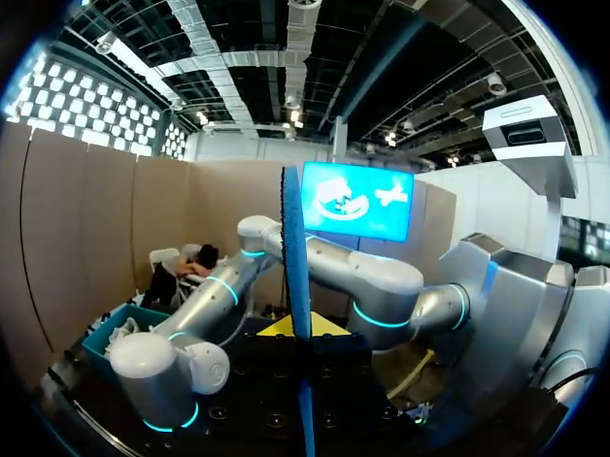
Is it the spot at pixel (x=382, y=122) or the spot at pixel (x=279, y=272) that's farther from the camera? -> The spot at pixel (x=382, y=122)
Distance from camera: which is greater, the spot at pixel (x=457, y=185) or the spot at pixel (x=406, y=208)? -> The spot at pixel (x=457, y=185)
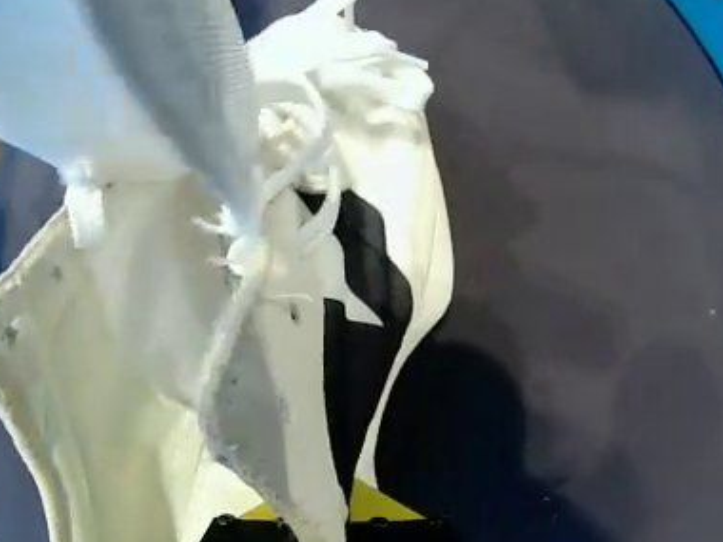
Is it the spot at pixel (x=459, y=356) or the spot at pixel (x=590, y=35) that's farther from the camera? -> The spot at pixel (x=590, y=35)
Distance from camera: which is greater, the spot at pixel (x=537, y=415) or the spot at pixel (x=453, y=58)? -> The spot at pixel (x=453, y=58)
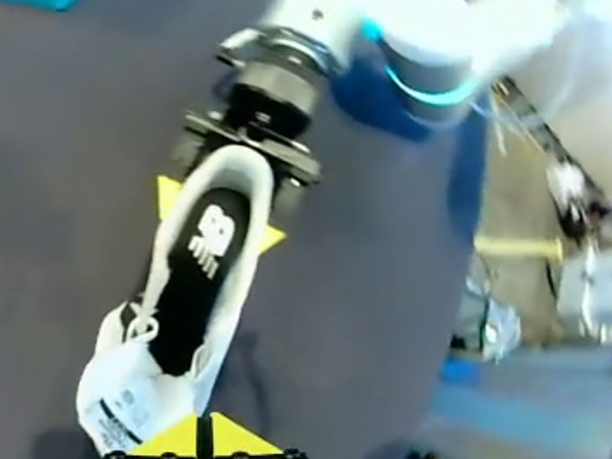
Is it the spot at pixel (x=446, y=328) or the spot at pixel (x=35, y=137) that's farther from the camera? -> The spot at pixel (x=446, y=328)
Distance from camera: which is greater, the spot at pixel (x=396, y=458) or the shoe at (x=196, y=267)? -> The spot at pixel (x=396, y=458)
